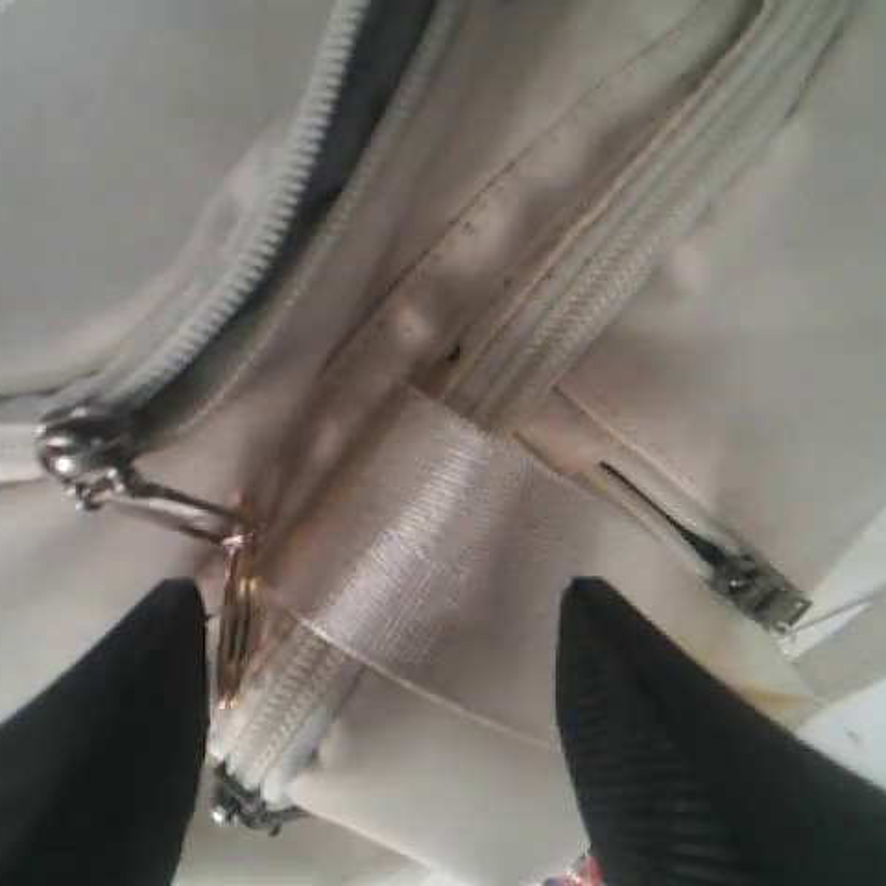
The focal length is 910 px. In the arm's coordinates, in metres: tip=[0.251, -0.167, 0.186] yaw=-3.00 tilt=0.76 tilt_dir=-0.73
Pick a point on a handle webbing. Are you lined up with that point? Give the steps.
Handle webbing: pixel (427, 554)
Going straight down, the gripper lands at: (442, 638)
Gap right in the picture ≈ 0.000 m
Gap up in the picture ≈ 0.012 m
Picture right, in the arm's axes = (cos(yaw), sin(yaw)) = (cos(-3.00), sin(-3.00)) = (-0.990, -0.141)
Picture up, in the arm's axes = (-sin(yaw), cos(yaw)) = (0.141, -0.990)
Move = gap right · picture right + gap up · picture up = 0.000 · (-0.990, -0.141) + 0.012 · (0.141, -0.990) = (0.002, -0.012) m
Target = tip + move = (0.251, -0.167) + (0.002, -0.012) = (0.253, -0.179) m
Distance to move = √(0.002² + (-0.012)²) = 0.012 m
Lined up (within 0.02 m)? 0.012 < 0.02, so yes
